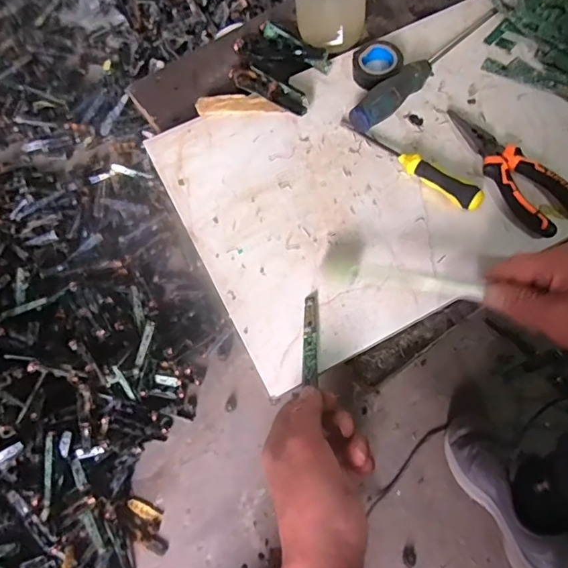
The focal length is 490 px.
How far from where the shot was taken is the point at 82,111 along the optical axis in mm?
1061

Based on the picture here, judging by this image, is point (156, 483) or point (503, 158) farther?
point (156, 483)

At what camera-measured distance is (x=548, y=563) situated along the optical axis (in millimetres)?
575

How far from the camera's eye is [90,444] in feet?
2.525

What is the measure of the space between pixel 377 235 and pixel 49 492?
24.45 inches

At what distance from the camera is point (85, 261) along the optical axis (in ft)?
3.016

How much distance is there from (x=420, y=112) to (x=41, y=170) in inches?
33.82

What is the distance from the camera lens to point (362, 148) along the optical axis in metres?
0.476

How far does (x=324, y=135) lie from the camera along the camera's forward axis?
1.590 ft

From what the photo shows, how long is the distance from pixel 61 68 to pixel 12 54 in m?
0.115

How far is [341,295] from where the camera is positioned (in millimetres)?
415

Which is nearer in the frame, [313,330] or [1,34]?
[313,330]

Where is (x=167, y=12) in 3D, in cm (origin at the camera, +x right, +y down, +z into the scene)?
(-26.7, -62.9, 116.5)

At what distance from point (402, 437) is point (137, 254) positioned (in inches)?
22.58

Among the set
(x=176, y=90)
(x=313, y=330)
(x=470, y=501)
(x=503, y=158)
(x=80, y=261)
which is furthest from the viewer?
(x=80, y=261)

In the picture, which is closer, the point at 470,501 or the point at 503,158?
the point at 503,158

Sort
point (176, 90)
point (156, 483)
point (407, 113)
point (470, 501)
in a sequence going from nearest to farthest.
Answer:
point (407, 113), point (176, 90), point (470, 501), point (156, 483)

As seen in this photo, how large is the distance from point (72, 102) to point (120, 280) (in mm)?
432

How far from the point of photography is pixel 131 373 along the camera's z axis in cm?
81.8

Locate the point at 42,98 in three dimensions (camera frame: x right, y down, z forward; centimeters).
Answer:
(-51.1, -39.4, 109.0)

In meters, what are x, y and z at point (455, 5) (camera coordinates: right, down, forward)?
(0.193, -0.314, 0.541)

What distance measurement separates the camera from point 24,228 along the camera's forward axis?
0.967 meters

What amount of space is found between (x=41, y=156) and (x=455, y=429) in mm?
967
